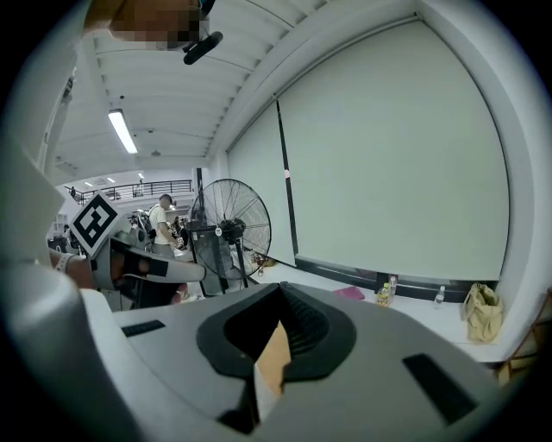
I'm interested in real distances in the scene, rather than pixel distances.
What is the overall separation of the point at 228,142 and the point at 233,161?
387mm

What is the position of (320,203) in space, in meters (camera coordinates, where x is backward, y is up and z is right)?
(-1.057, 0.134, 0.353)

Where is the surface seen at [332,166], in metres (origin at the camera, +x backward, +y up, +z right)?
(-0.923, 0.409, 0.418)

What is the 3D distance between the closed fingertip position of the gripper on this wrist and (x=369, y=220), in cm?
90.4

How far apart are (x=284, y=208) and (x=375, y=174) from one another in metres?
0.922

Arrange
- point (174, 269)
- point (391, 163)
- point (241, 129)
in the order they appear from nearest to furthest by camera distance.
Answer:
point (174, 269) → point (391, 163) → point (241, 129)

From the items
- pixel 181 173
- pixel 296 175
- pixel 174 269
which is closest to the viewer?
pixel 174 269

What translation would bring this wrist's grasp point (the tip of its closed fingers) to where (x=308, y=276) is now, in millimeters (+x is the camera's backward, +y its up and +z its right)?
(-1186, -551, 325)

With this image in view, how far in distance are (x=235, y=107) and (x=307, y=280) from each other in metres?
2.495

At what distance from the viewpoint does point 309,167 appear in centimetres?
108.9

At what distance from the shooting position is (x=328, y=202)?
1.001 metres

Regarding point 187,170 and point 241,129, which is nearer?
point 241,129

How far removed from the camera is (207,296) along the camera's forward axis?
1.559 metres

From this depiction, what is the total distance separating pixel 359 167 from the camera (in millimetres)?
771

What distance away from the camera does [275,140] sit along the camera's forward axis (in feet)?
4.503

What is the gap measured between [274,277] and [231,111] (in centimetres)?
246.5

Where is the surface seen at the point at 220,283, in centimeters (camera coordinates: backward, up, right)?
(-156.7, -86.2, -77.4)

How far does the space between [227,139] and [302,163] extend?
181.8cm

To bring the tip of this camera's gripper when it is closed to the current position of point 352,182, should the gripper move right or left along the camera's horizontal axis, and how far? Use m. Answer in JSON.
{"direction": "right", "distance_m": 0.527}

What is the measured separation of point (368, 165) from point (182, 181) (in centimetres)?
688.7

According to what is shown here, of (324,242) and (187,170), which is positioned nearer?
(324,242)

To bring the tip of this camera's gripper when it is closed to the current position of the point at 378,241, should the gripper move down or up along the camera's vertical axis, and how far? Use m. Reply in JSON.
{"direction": "down", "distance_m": 0.091}

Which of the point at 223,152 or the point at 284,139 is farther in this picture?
the point at 223,152

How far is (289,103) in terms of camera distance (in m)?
1.126

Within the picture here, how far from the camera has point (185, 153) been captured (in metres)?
2.571

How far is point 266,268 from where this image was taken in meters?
1.651

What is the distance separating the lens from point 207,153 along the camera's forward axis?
285.6 cm
